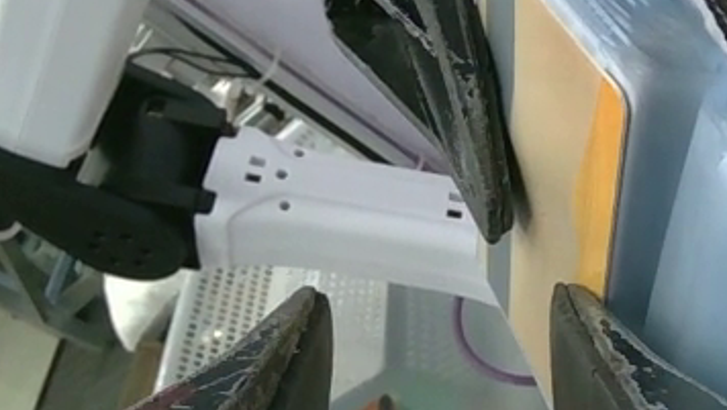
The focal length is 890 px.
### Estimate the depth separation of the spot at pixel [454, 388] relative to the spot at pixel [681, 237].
Approximately 60.3 cm.

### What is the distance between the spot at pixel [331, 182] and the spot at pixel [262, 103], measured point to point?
Approximately 34.3 cm.

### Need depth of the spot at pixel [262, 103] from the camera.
Approximately 79.5 cm.

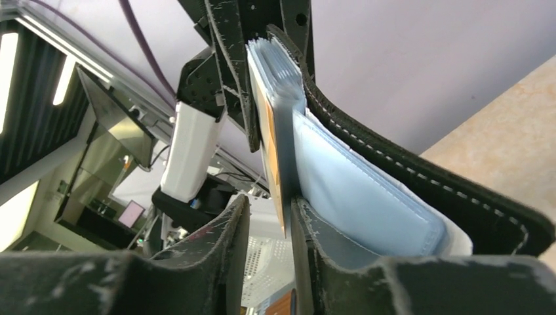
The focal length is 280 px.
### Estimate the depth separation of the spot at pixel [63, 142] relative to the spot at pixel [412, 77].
Approximately 349.6 cm.

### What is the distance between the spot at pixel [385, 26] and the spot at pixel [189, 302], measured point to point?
Approximately 63.1 cm.

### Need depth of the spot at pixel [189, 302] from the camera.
Approximately 5.2 cm.

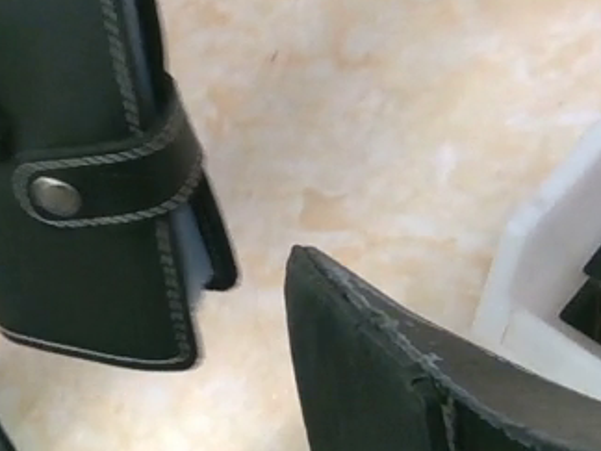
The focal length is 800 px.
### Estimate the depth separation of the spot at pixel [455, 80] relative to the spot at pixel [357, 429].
Approximately 40.0 cm.

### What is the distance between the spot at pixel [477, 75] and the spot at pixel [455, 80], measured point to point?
Approximately 1.3 cm.

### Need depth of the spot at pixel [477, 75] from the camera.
Approximately 50.7 cm.

